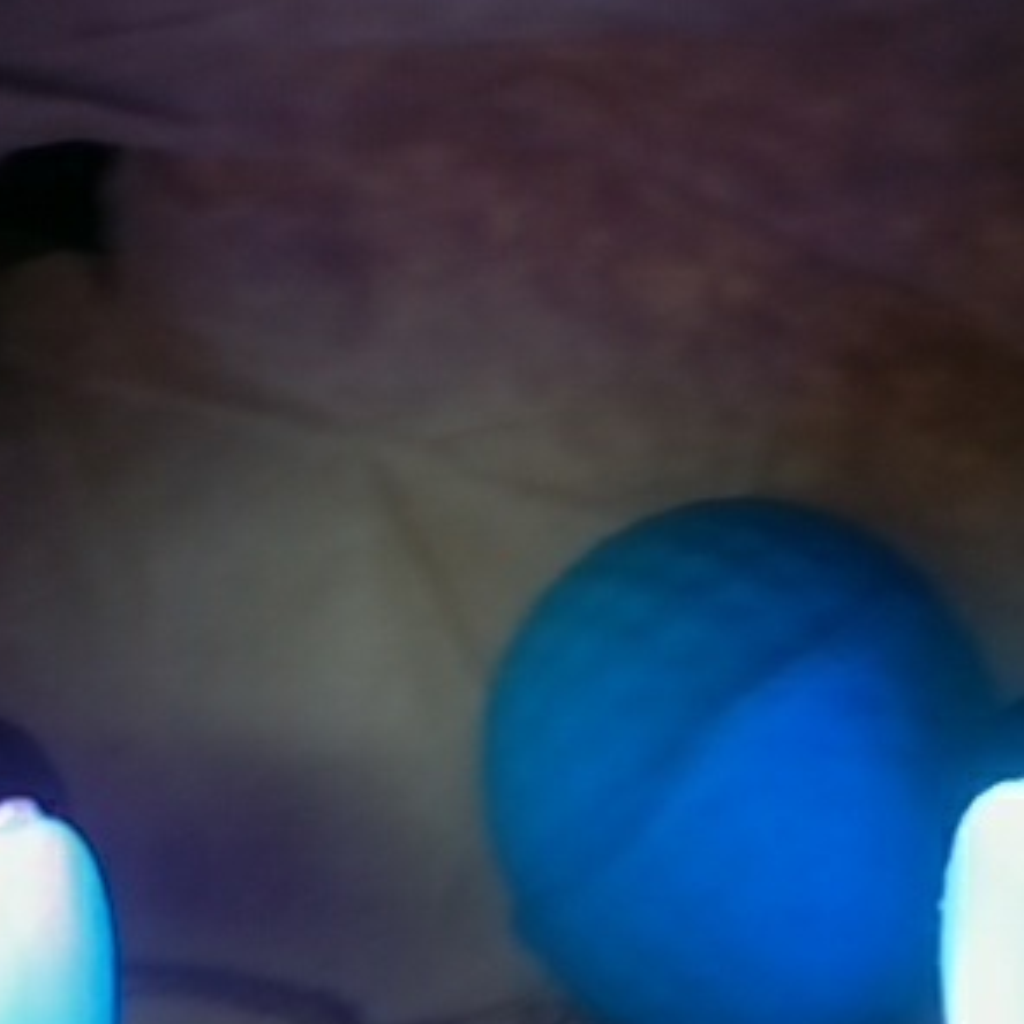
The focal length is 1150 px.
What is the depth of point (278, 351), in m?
0.11
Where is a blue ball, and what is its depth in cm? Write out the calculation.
Location: (735, 773)
Endpoints: (484, 713), (946, 833)
Size in pixels = √((946 − 484)² + (833 − 713)²) = 477 px
True size ≈ 3.3 cm
Distance = focal length × true size ÷ size in pixels = 1150 × 3.3 ÷ 477 = 8.0 cm
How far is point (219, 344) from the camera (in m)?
0.11
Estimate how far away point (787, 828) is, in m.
0.07
